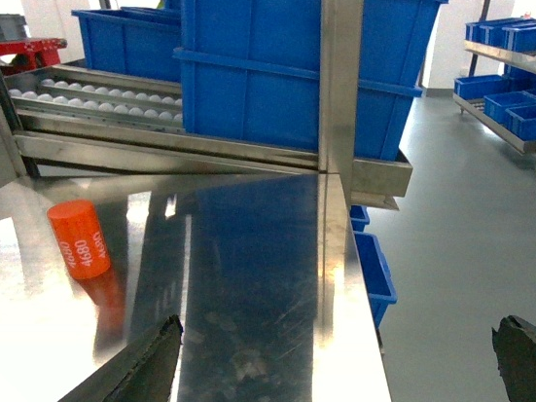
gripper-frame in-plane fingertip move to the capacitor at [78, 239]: Left 0.261 meters, then down 0.145 meters.
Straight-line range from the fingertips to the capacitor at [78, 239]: 0.415 meters.
